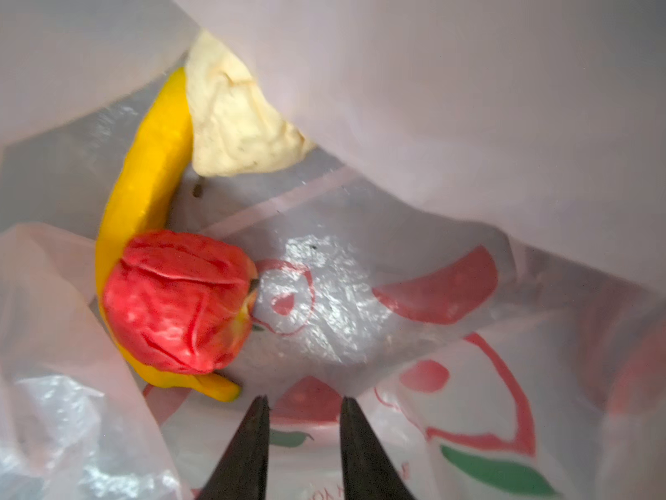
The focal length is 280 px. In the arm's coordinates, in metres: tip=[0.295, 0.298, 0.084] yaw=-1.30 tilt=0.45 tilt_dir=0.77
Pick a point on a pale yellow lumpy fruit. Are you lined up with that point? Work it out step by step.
Pale yellow lumpy fruit: pixel (246, 139)
Spot straight below the gripper: (331, 330)
Offset right in the image: about -0.027 m
Offset up in the image: about 0.089 m
Image right, in the arm's axes = (cos(yaw), sin(yaw)) = (cos(-1.30), sin(-1.30)) = (0.267, -0.964)
Image up, in the arm's axes = (-sin(yaw), cos(yaw)) = (0.964, 0.267)
Move = offset right * image right + offset up * image up = -0.027 * (0.267, -0.964) + 0.089 * (0.964, 0.267) = (0.079, 0.050) m
Goal = tip + move = (0.295, 0.298) + (0.079, 0.050) = (0.374, 0.348) m
Distance to move = sqrt(0.079^2 + 0.050^2) = 0.093 m
Lined up (within 0.02 m)? 0.093 >= 0.02, so no
